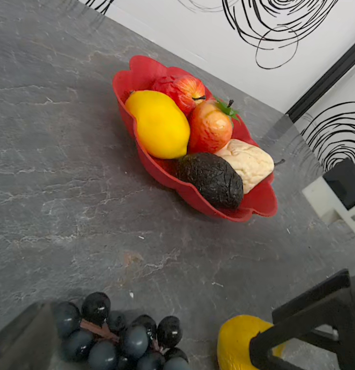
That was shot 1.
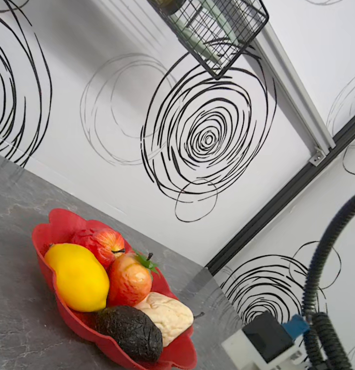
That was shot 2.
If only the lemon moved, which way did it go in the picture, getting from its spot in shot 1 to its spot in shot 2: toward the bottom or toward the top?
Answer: Toward the bottom.
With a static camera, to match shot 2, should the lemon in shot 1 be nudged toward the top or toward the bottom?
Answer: Toward the bottom.
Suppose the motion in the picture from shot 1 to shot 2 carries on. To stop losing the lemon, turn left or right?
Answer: Left.
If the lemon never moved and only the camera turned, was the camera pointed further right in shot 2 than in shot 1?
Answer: Yes.
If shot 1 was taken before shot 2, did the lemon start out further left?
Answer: No.
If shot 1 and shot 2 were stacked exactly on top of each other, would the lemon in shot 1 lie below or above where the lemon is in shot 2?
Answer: Above.
